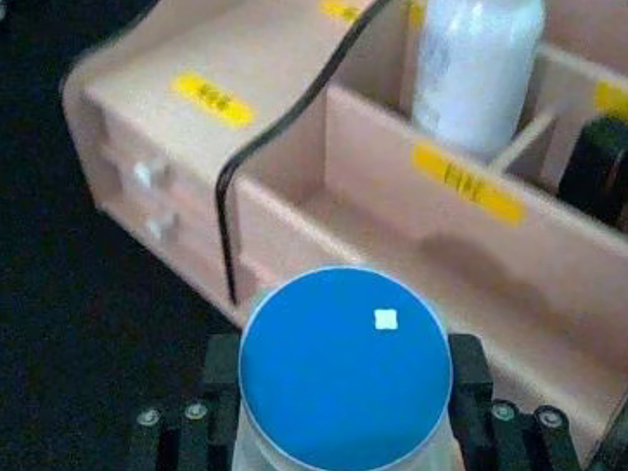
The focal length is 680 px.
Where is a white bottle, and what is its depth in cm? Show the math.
Location: (483, 23)
Edges: (428, 8), (539, 37)
Span in pixels = sqrt((539 - 428)^2 + (37 - 8)^2) = 115 px
Actual span: about 4.1 cm
Distance from the camera = focal length * actual span / span in pixels = 680 * 4.1 / 115 = 24.2 cm
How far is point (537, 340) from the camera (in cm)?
27.6
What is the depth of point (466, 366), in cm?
14.9
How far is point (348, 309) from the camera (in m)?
0.157
